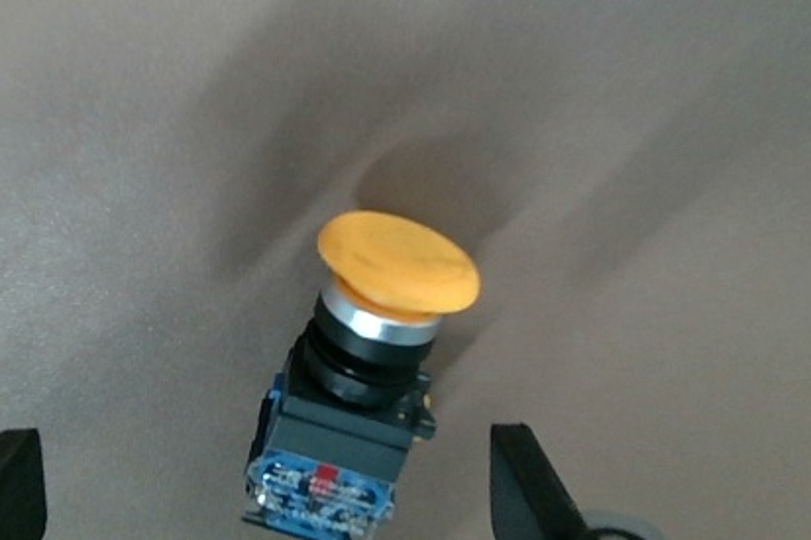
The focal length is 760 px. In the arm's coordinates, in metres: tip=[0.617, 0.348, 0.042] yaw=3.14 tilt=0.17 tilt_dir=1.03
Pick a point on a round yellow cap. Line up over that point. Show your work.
Round yellow cap: pixel (399, 264)
Going straight down, the gripper lands at: (278, 391)
Offset right in the picture ≈ 0.029 m
Offset up in the picture ≈ 0.035 m
Picture right, in the arm's axes = (cos(yaw), sin(yaw)) = (cos(3.14), sin(3.14)) = (-1.000, 0.002)
Picture up, in the arm's axes = (-sin(yaw), cos(yaw)) = (-0.002, -1.000)
Move = offset right × picture right + offset up × picture up = 0.029 × (-1.000, 0.002) + 0.035 × (-0.002, -1.000) = (-0.029, -0.035) m
Goal = tip + move = (0.617, 0.348) + (-0.029, -0.035) = (0.588, 0.313) m
Distance to move = √((-0.029)² + (-0.035)²) = 0.045 m
Already lined up (within 0.02 m)? 0.045 ≥ 0.02, so no
